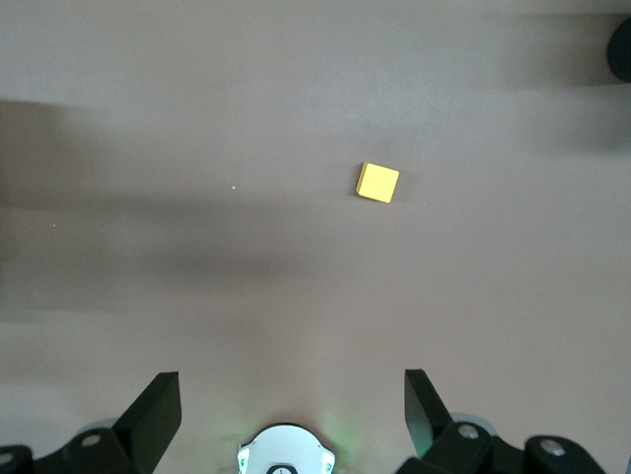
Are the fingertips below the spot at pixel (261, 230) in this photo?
yes
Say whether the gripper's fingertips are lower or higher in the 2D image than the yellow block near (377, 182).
lower
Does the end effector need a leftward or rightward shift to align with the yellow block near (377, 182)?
right
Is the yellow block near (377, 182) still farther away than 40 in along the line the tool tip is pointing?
no
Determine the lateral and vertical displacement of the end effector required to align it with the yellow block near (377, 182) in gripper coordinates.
right: 4.1 in / up: 3.8 in
